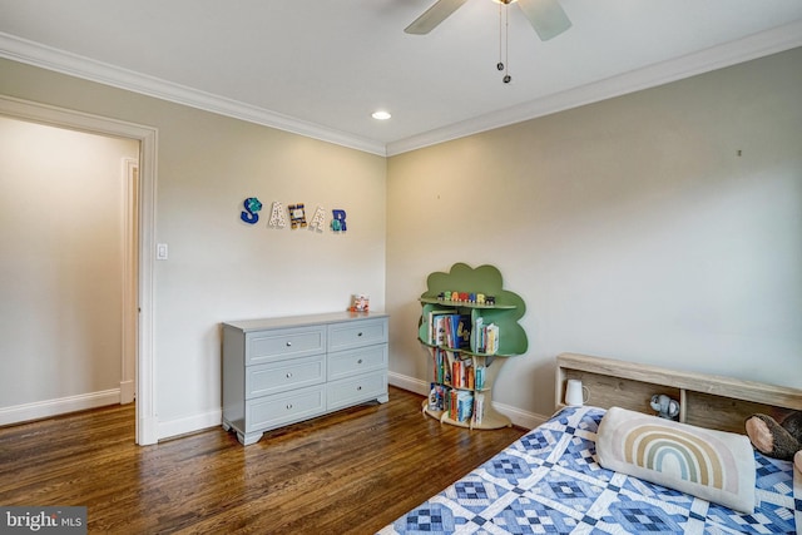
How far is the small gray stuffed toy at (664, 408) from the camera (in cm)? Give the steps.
Edges: (649, 406), (680, 406)
Actual span ≈ 17.6 cm
Apparent span = 680 − 649 = 31 px
Focal length ≈ 400 px
Distance = focal length × actual span / apparent span = 400 × 17.6 / 31 = 227.1 cm
